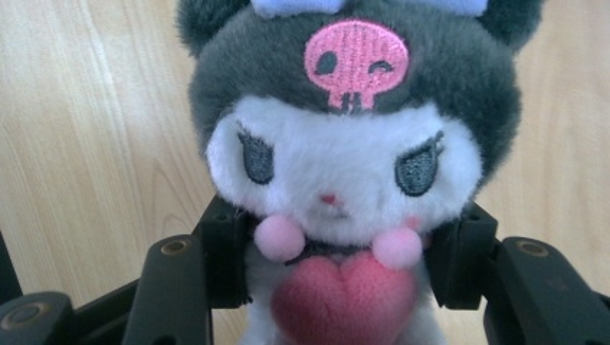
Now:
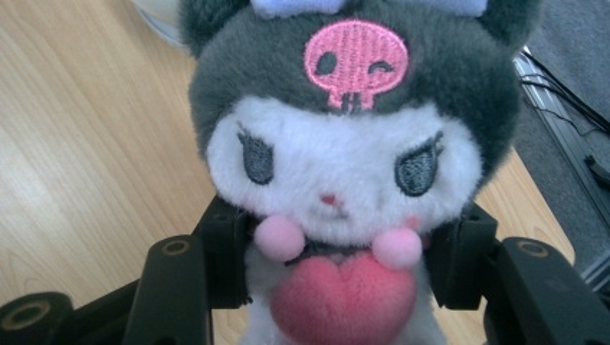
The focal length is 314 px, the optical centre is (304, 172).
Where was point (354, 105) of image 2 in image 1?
moved
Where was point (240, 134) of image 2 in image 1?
moved
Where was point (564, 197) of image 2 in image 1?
out of view
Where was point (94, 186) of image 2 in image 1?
hidden
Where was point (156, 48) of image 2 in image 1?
out of view
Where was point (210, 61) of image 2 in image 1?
moved
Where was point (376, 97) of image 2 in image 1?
moved
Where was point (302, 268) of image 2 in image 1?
moved
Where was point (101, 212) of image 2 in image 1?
hidden
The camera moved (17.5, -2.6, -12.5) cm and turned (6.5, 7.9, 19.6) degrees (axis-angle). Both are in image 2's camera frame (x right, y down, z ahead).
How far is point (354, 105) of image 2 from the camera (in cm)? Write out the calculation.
Match in image 1: it moved, so can't triangulate
Estimated depth ≈ 6.5 cm
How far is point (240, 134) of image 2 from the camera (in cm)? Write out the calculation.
Match in image 1: it moved, so can't triangulate
Estimated depth ≈ 7.0 cm
